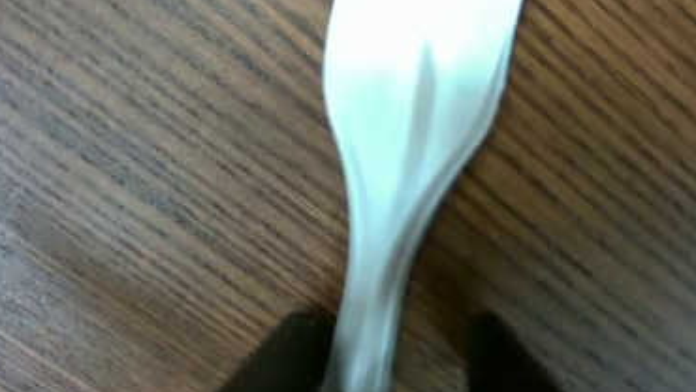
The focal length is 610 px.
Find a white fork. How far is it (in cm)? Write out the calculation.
Location: (420, 36)
Edges: (327, 95), (486, 132)
Apparent span = √((486 − 327)² + (132 − 95)²) = 163 px
True span ≈ 2.4 cm
Distance from the camera = focal length × true span / apparent span = 610 × 2.4 / 163 = 9.0 cm
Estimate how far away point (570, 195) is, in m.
0.10
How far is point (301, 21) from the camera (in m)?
0.09
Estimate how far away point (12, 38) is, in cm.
9.3
